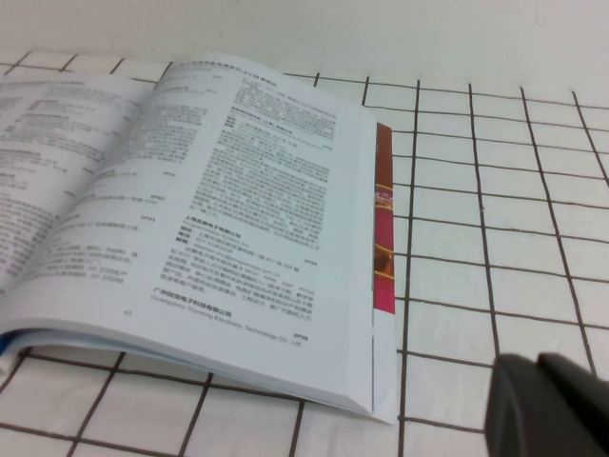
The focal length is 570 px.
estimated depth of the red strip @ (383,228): 38.2 cm.
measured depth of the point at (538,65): 54.5 cm.
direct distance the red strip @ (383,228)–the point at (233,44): 28.7 cm.
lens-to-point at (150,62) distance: 57.8 cm.
